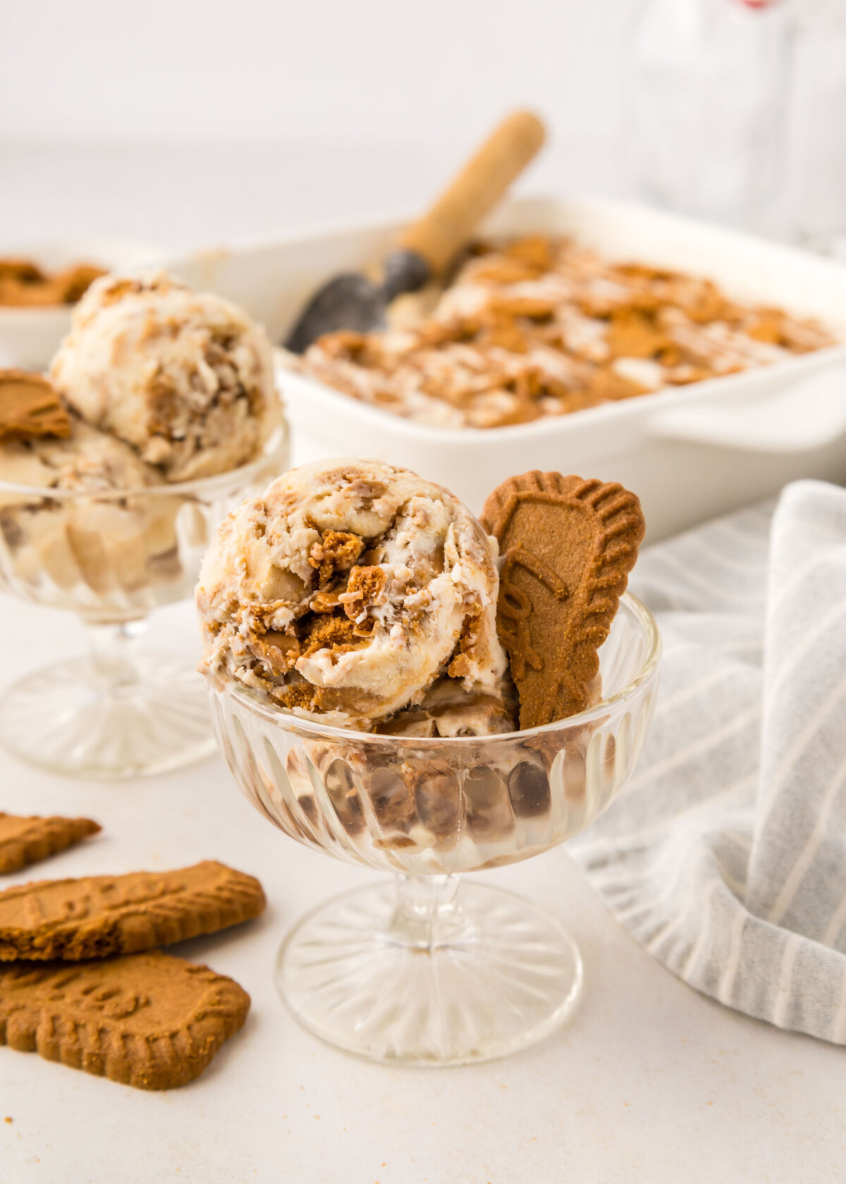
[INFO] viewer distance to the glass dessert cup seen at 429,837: 349 mm.
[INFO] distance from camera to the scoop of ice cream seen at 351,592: 351 mm.
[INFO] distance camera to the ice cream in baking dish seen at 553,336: 650 mm.
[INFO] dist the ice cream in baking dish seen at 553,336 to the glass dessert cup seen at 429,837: 333 mm.
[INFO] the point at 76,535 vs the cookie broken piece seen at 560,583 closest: The cookie broken piece seen at 560,583.
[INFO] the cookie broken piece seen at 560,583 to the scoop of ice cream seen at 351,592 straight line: 42 mm.
